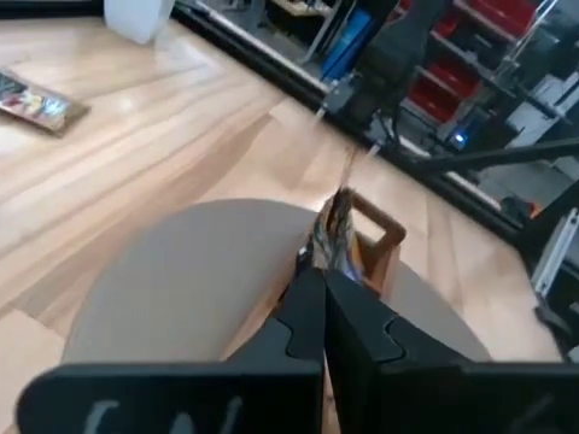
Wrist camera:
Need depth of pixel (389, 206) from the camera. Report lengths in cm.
53.2
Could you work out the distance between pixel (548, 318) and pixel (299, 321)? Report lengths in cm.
57.1
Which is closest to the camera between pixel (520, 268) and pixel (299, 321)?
pixel (299, 321)
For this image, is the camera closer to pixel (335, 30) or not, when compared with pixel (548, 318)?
Nope.
